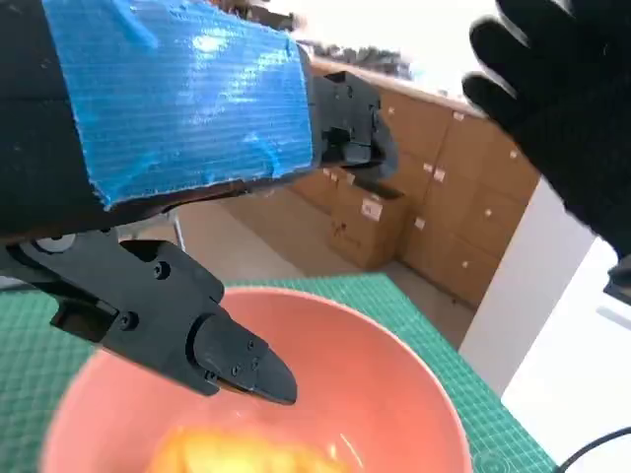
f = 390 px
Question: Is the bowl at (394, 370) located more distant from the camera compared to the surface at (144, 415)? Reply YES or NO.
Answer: YES

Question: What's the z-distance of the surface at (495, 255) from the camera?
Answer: Roughly 1751 millimetres.

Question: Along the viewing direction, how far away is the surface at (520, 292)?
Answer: Somewhere near 975 millimetres.

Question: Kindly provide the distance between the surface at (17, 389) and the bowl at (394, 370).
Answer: About 273 millimetres, straight-line.

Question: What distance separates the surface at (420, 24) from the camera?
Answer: Estimated at 2073 millimetres.

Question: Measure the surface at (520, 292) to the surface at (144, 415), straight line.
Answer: Estimated: 979 millimetres.

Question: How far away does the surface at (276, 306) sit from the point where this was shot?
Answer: The surface at (276, 306) sits about 279 millimetres away.

